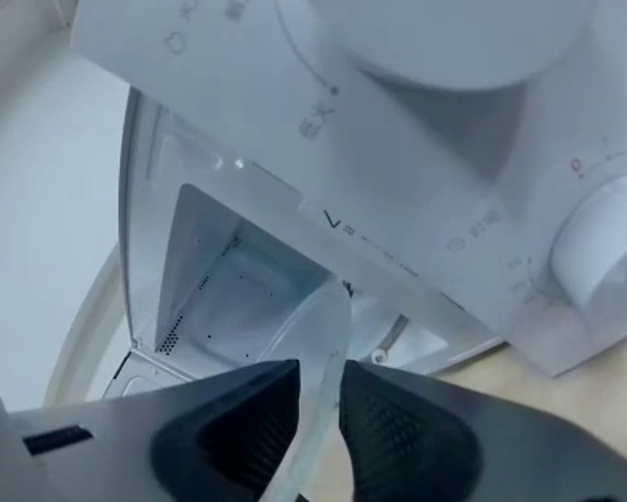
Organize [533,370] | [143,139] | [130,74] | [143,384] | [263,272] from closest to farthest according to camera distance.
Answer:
[130,74], [143,139], [533,370], [143,384], [263,272]

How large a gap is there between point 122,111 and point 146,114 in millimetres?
1442

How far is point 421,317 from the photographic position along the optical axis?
122 millimetres

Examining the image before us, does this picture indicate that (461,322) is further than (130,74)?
Yes

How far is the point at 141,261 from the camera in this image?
0.14 m

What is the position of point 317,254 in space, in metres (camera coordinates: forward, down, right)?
(0.108, 0.002, 0.002)

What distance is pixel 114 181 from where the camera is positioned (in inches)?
36.80

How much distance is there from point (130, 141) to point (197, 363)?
0.30 metres

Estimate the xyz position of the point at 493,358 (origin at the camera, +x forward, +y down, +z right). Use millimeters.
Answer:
(141, 79, 129)

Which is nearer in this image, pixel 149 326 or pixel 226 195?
pixel 226 195

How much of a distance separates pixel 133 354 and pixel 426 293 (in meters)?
0.34

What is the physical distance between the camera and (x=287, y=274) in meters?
0.48

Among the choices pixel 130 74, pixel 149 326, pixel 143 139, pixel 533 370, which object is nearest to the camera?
pixel 130 74

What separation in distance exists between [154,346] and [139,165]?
0.830 feet

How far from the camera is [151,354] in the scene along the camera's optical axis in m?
0.27

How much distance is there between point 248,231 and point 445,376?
393 millimetres

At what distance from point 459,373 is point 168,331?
33.6 cm

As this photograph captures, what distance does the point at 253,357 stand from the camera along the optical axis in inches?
14.03

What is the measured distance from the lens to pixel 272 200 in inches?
3.73

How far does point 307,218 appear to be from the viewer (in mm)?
95

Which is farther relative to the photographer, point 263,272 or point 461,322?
point 263,272

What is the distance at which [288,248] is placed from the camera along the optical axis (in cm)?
47.0

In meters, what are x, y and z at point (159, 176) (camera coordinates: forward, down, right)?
(0.099, -0.034, -0.071)
